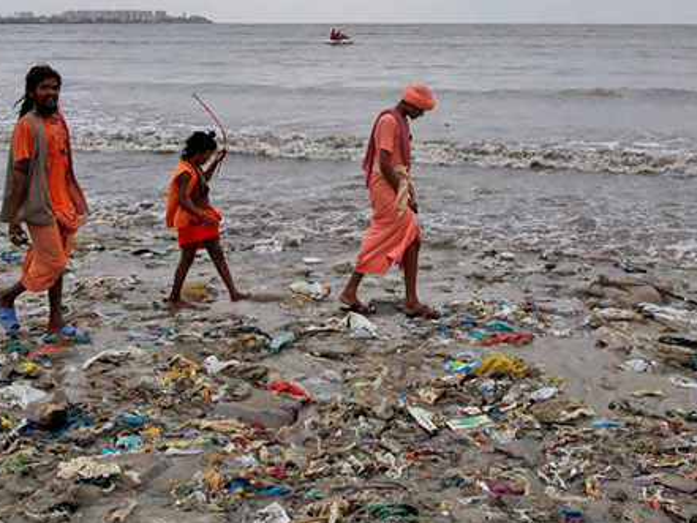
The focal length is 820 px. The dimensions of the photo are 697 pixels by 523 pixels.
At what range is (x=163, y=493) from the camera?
3.74 m

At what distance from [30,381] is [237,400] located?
1.29m

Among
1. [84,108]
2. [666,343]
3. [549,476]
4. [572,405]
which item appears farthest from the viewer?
[84,108]

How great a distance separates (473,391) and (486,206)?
20.3ft

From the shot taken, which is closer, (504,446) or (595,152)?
(504,446)

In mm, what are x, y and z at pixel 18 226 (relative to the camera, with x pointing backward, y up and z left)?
(-5354, 226, 2090)

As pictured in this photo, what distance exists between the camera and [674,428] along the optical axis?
14.3 feet

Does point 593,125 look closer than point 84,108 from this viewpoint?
Yes

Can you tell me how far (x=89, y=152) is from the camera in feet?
51.1

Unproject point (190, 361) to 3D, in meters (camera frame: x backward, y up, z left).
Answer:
(-5.32, -0.63, 0.99)

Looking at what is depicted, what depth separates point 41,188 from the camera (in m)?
5.27

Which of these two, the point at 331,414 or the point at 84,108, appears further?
the point at 84,108

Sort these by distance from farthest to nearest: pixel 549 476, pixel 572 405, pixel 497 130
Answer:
pixel 497 130 > pixel 572 405 > pixel 549 476

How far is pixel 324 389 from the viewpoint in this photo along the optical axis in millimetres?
4946

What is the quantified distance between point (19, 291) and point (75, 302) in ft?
3.28

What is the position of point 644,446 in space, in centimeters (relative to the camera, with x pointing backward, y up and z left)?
(-416, -94, -151)

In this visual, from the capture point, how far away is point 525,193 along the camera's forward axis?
11.5 meters

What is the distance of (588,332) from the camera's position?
5.92m

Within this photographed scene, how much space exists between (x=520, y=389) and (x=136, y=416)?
219 centimetres

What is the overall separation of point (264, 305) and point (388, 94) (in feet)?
63.2

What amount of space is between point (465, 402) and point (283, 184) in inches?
319

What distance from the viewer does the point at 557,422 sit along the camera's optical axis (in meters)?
4.46

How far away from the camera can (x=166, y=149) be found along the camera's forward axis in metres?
15.8
